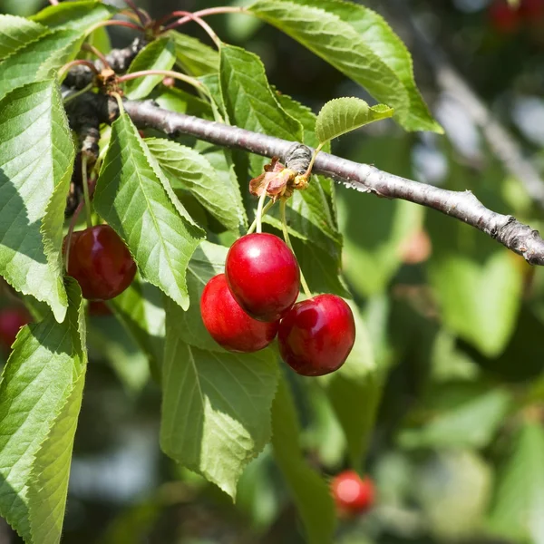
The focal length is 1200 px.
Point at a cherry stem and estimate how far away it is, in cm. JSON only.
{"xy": [290, 245], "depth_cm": 33.7}
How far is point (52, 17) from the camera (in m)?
0.388
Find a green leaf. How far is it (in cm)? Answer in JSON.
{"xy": [146, 211], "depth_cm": 32.4}
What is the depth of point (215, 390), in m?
0.366
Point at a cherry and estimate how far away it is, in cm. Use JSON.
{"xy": [263, 276], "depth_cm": 30.2}
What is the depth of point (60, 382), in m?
0.317
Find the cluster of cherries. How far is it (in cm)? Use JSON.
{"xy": [275, 309], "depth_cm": 30.8}
